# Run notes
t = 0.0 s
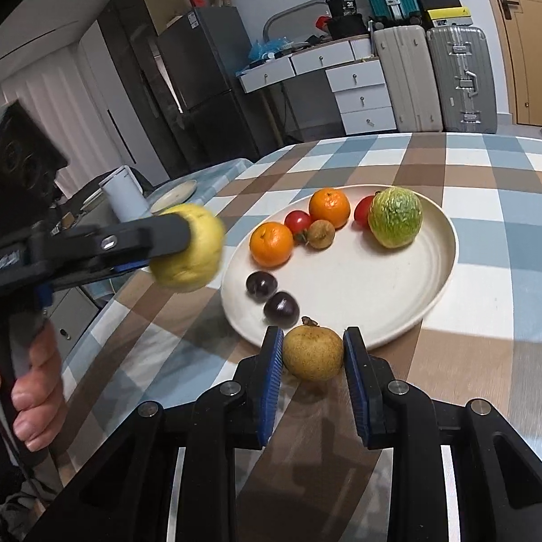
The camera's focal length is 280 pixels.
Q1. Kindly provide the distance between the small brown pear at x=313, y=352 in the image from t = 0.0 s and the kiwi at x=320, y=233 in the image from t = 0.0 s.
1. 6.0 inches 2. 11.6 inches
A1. 1

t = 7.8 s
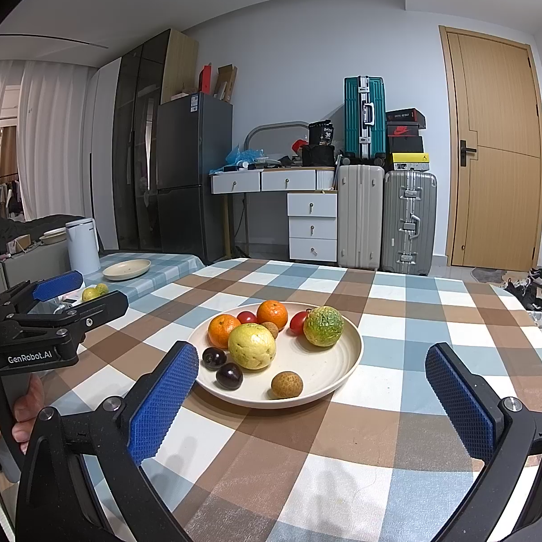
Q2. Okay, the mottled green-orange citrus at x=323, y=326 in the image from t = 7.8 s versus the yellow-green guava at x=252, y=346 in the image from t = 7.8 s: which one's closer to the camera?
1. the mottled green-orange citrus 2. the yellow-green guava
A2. 2

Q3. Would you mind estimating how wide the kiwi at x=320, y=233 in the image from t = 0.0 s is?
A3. 1.0 inches.

